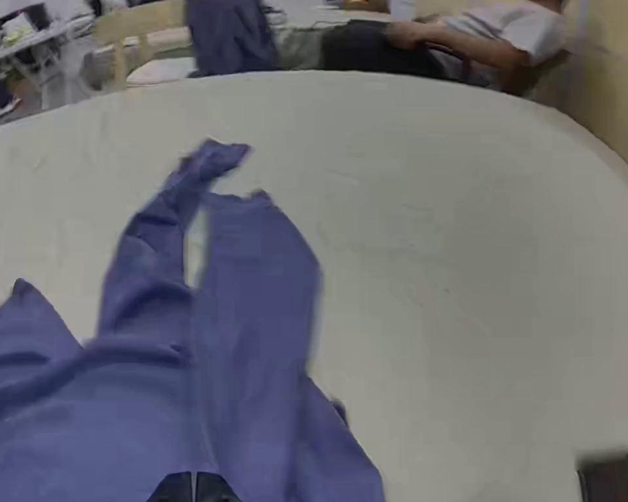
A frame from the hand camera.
Question: What is the depth value of point (x=237, y=49)? Answer in a sentence.
Answer: That's 101.1 cm.

Question: What is the depth value of point (x=512, y=321)? Answer in a sentence.
Answer: That's 34.1 cm.

Question: What is the depth value of point (x=24, y=37)? Answer in a sentence.
Answer: That's 123.8 cm.

Question: What is the depth value of point (x=483, y=378)? Answer in a sentence.
Answer: That's 29.0 cm.

